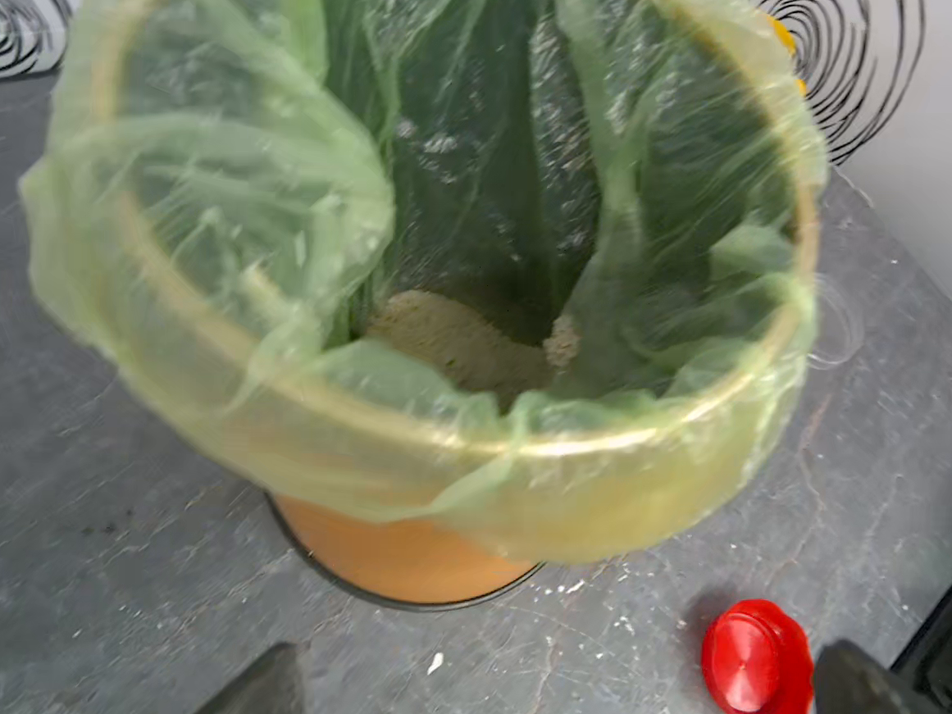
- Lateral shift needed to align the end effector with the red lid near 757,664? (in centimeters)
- Right: 13.6 cm.
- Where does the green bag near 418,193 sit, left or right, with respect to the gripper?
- Left.
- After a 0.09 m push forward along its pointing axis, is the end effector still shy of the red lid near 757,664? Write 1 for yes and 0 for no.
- 1
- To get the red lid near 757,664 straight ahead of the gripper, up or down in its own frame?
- Down.
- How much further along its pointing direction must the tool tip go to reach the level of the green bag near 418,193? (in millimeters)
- 261 mm.
